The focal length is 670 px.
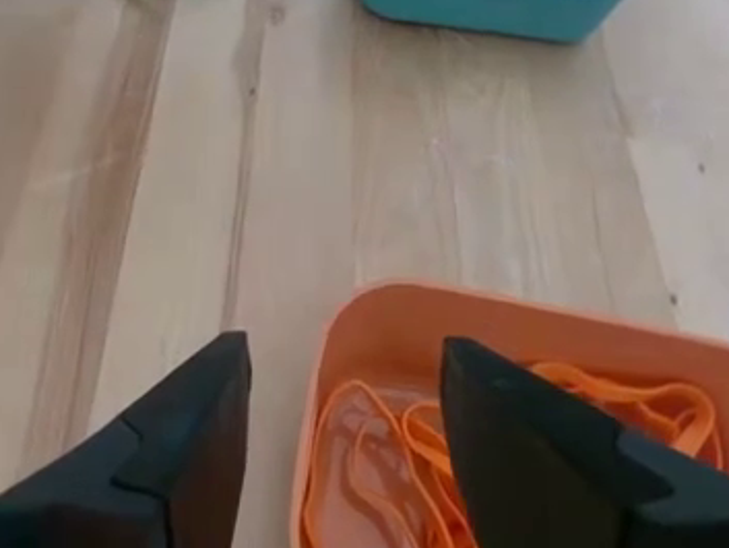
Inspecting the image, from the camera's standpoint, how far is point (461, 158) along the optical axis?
0.320m

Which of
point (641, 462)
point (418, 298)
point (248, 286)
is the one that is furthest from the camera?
point (248, 286)

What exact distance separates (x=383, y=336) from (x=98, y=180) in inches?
5.51

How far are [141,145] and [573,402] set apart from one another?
24.6 centimetres

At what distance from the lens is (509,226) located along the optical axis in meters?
0.306

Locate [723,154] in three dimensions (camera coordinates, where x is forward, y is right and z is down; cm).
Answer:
(36.0, 18.1, -6.1)

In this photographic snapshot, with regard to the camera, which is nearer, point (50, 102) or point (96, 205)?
point (96, 205)

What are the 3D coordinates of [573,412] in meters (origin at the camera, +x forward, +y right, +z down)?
(0.081, 0.024, 0.016)

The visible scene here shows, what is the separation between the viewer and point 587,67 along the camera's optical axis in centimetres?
37.2

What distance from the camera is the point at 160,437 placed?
0.221ft

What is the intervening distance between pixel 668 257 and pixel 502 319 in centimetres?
13.5

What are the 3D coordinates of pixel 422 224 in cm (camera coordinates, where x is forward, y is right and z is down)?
(29.7, 2.4, -2.2)

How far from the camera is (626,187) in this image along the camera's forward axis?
333 millimetres

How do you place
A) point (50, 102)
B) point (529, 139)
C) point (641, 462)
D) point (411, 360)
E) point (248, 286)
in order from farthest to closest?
point (529, 139) → point (50, 102) → point (248, 286) → point (411, 360) → point (641, 462)

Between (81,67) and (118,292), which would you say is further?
(81,67)

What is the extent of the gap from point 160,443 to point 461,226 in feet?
0.806

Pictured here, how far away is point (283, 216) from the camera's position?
28.3 centimetres

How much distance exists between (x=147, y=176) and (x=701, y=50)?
12.61 inches

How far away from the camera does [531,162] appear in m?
0.329

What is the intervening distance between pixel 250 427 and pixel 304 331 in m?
0.043

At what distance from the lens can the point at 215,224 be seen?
0.274 metres

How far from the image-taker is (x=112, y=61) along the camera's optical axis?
0.996 feet

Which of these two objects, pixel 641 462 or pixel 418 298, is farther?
pixel 418 298
